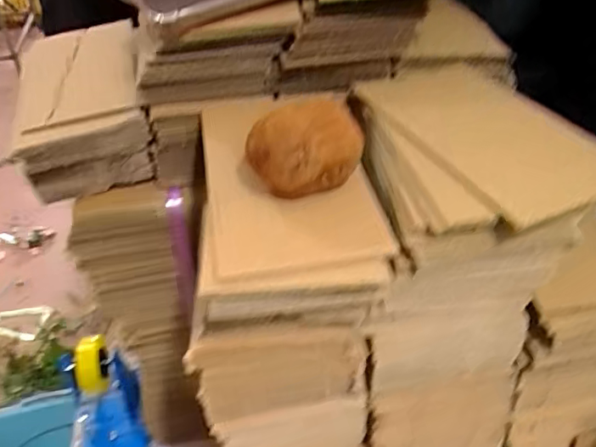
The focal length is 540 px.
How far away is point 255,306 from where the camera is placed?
0.760ft

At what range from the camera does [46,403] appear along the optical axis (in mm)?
1153

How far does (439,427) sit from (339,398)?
0.223 ft

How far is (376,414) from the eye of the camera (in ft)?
0.954

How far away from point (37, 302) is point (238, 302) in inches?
89.56

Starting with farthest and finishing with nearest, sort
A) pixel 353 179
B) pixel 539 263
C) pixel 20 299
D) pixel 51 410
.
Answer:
pixel 20 299
pixel 51 410
pixel 353 179
pixel 539 263

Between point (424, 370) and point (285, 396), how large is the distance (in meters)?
0.074

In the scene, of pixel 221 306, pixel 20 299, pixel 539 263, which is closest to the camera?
pixel 221 306

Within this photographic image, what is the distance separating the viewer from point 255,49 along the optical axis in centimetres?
31.7

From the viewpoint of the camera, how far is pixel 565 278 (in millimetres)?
275

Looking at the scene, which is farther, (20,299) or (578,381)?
(20,299)

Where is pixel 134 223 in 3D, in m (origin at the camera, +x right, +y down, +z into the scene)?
(-0.114, 0.000, 0.376)

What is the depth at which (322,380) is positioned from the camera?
27.0 centimetres

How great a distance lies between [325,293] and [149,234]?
19.3 centimetres

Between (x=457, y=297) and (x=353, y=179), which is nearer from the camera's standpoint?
(x=457, y=297)

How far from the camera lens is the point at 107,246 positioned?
0.386 meters

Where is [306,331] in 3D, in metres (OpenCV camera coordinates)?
(0.004, 0.052, 0.258)

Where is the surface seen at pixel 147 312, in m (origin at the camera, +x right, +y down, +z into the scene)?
(-0.119, 0.070, 0.426)

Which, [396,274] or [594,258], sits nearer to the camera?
[396,274]

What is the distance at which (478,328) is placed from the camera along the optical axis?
10.72 inches

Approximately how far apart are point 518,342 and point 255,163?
0.164 m

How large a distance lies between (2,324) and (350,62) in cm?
199.6

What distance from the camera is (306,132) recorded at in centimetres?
23.9
